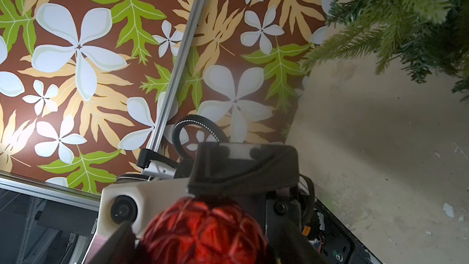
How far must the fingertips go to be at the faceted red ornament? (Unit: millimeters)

24 mm

